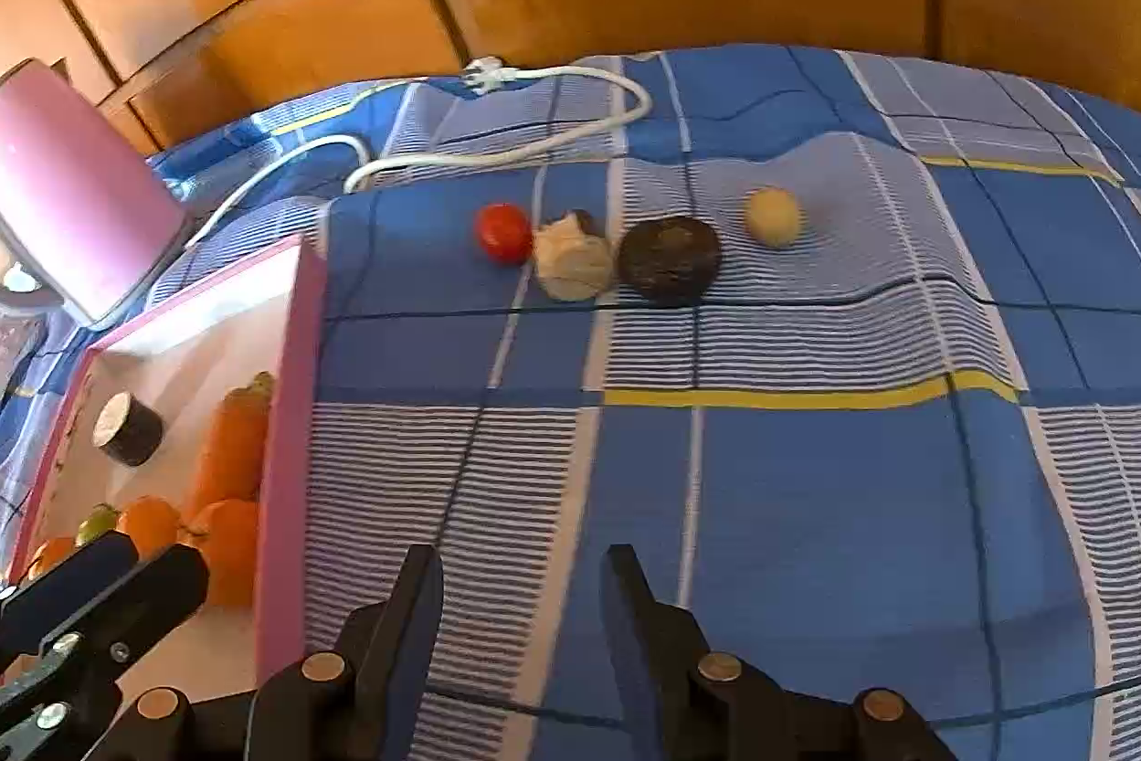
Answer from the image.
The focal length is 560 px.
In image pixels, stepping by dx = x of the pink electric kettle minus x of the beige chunk moves you which way, left or right?

left

Is there more horizontal room between the pink electric kettle and the left edge of the photo than between it and the right edge?

no

Would a student be correct in claiming the camera is closer to the dark round fruit near (670, 259) than to the pink electric kettle?

yes

If this photo were rotated 90 degrees counterclockwise, would the small yellow fruit near (775, 216) be below or above the beige chunk?

above

To guard the red tomato near (502, 232) against a sideways collision with the small yellow fruit near (775, 216), on which side of the red tomato near (502, 232) should a bumper go, right or left?

right

Would the tray near (290, 412) appear on the left or right if this photo were shown unmirrored?

left

